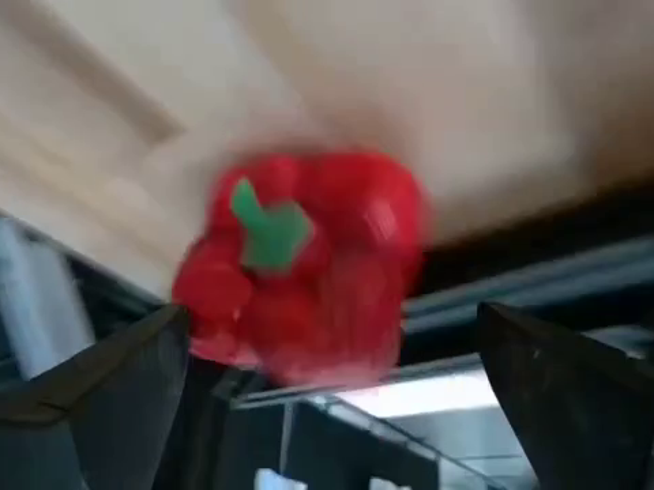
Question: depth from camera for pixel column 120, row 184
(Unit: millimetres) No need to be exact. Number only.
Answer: 149

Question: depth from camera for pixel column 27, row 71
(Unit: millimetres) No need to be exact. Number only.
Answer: 114

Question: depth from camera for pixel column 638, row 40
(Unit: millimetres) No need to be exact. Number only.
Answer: 103

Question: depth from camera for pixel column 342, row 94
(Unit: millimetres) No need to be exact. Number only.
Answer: 117

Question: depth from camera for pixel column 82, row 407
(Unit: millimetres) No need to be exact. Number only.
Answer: 59

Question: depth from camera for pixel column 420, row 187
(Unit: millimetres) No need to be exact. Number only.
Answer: 143

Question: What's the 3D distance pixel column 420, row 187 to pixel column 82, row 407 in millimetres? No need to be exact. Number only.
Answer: 114

